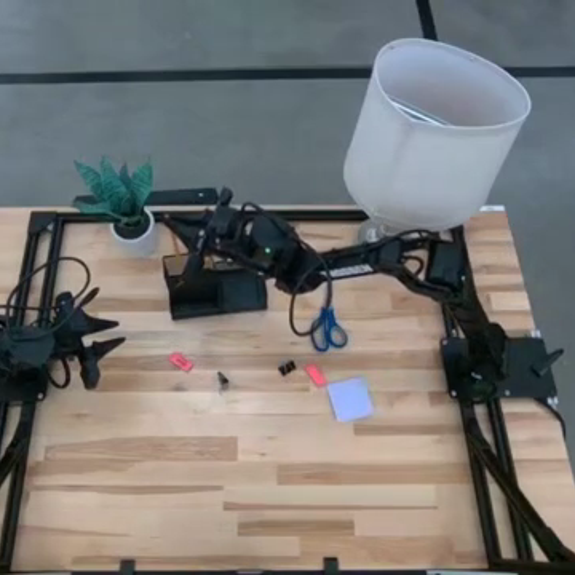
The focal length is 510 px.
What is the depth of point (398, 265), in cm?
74.3
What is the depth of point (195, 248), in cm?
86.9
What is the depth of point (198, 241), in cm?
87.4
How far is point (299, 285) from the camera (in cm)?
87.7
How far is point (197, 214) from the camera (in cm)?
88.2
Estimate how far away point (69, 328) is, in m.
0.850
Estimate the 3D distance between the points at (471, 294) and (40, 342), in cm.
68.1
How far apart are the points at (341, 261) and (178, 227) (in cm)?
28.1
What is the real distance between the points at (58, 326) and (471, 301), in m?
0.682
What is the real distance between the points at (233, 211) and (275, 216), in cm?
6.9
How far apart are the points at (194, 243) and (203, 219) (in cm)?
4.7
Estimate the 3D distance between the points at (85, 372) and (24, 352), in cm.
12.0
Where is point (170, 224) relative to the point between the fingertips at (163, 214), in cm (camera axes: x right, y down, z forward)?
1.2, 1.7, -0.3
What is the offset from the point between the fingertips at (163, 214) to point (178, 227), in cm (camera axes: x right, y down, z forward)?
2.7, 2.4, -1.3
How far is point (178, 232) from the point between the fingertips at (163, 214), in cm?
3.9
